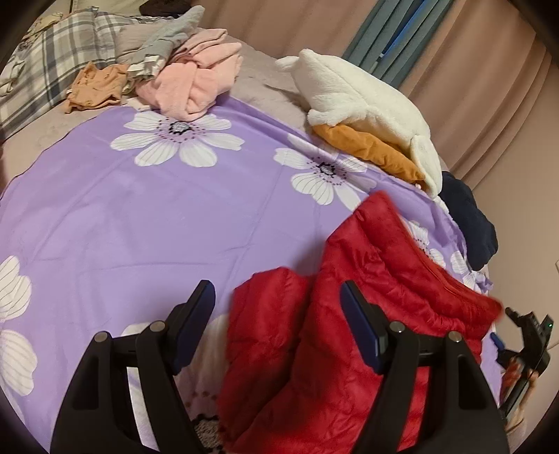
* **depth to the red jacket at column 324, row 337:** 0.14 m
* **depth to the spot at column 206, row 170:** 0.32 m
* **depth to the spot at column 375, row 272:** 0.23 m
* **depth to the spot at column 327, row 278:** 0.18 m
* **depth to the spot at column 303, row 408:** 0.10 m
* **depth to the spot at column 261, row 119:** 0.45 m
